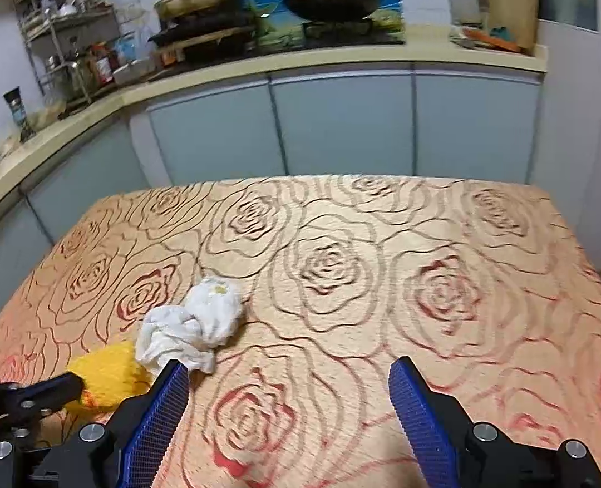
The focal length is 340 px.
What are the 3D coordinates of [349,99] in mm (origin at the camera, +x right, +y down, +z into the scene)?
(126, -370, 815)

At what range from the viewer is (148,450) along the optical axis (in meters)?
0.072

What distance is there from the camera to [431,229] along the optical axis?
1.008ft

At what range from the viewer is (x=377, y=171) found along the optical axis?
92.9 centimetres

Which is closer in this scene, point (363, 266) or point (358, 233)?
point (363, 266)

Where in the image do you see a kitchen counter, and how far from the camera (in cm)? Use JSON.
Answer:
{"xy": [236, 70], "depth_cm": 79.4}

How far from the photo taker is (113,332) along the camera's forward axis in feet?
0.847

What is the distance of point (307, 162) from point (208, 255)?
0.664 metres

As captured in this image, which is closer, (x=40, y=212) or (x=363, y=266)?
(x=363, y=266)

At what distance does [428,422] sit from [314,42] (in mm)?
1023

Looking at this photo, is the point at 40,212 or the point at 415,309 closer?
the point at 415,309

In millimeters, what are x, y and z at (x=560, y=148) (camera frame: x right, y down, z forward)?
(673, -267, 679)

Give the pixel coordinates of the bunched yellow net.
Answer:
[109,373]

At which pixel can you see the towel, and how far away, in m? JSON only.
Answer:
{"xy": [192, 325], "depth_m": 0.205}

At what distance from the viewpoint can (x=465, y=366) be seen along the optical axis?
0.192 m

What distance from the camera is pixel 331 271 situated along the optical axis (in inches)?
10.99

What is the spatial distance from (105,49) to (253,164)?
82.7cm

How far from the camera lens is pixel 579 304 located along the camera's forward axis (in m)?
0.207

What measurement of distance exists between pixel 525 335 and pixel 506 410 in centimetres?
6.3

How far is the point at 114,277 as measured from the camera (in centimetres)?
32.0
